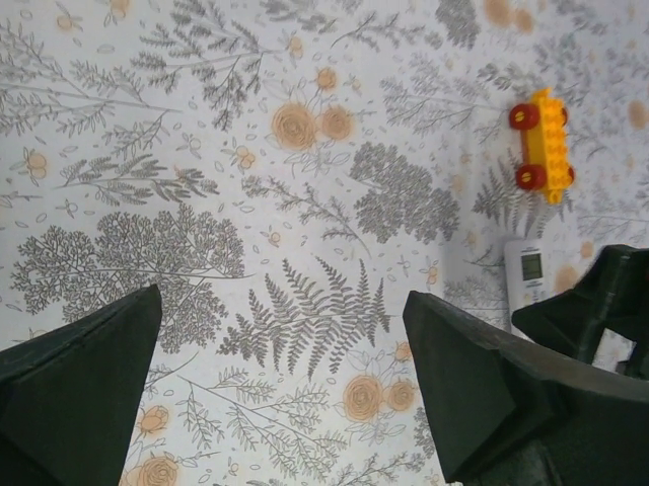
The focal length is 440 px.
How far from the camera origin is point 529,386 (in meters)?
0.078

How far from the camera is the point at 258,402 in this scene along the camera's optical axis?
13.13 inches

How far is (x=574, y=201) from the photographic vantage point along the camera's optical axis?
1.733 ft

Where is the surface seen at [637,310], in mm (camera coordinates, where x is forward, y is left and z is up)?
(319, -217, -47)

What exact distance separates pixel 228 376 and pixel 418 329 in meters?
0.223

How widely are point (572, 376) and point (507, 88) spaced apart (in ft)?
1.536

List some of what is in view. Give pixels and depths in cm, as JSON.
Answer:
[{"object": "toy car", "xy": [543, 142], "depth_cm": 46.6}, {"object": "remote", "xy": [527, 271], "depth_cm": 45.4}]

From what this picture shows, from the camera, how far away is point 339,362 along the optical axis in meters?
0.369

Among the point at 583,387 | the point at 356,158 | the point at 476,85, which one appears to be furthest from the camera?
the point at 476,85

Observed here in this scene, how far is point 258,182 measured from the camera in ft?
1.123

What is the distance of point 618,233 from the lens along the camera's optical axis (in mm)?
565

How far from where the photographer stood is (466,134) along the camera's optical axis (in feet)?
1.484

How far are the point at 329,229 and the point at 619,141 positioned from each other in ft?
1.428

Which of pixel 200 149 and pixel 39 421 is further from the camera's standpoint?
pixel 200 149

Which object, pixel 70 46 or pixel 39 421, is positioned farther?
pixel 70 46

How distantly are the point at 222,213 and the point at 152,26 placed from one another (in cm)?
14.5

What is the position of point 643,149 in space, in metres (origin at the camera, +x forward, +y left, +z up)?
(0.600, -0.415, 0.122)

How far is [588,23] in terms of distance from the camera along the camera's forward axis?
0.558 meters
